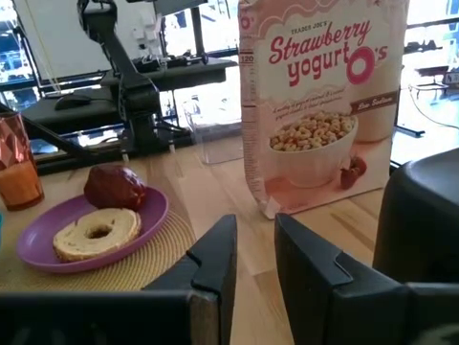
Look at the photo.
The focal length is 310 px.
Robot, how far forward along the gripper's pointing direction is the red fruit at pixel (349, 175) from your fingertips? Answer in a sentence.
Ignoring sideways offset, the red fruit at pixel (349, 175) is ahead of the fingertips along the approach axis by 12.2 inches.
Left or right of the gripper: the red fruit at pixel (349, 175)? Answer in a sentence.
Horizontally, the red fruit at pixel (349, 175) is offset from the gripper to the right.
would 7 inches of forward travel leave the gripper short of the purple plate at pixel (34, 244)
Yes
